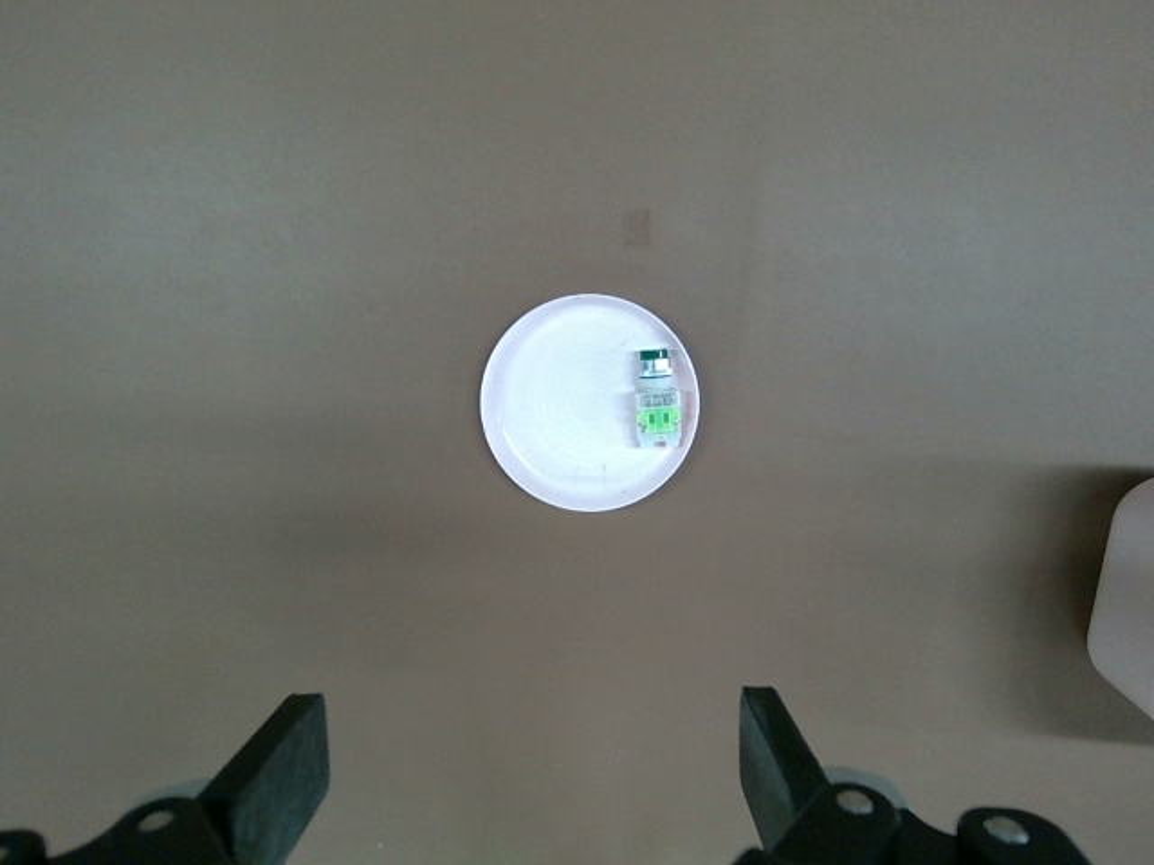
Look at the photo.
Q: check: width of the plate < 30 cm? (yes/no)
A: yes
